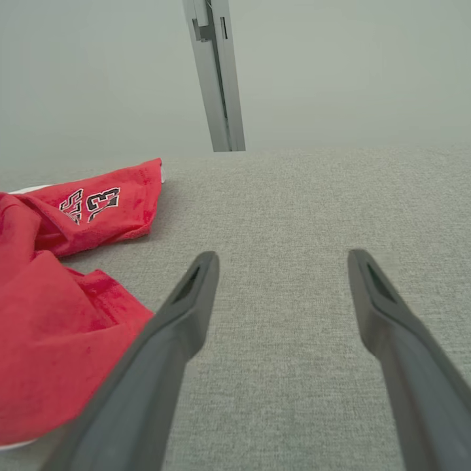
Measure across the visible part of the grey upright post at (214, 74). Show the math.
Physical span ≈ 7.9 cm
Edges: (198, 77), (236, 72)
Span in the image = sqrt((236 - 198)^2 + (77 - 72)^2) = 38 px
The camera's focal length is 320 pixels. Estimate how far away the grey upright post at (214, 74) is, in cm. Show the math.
Depth = focal length * physical span / span in the image = 320 * 7.9 / 38 = 66.5 cm
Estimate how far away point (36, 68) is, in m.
0.66
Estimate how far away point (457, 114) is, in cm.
65.6
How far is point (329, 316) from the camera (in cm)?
19.5
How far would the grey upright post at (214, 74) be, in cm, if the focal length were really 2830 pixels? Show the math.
Depth = focal length * physical span / span in the image = 2830 * 7.9 / 38 = 588.3 cm
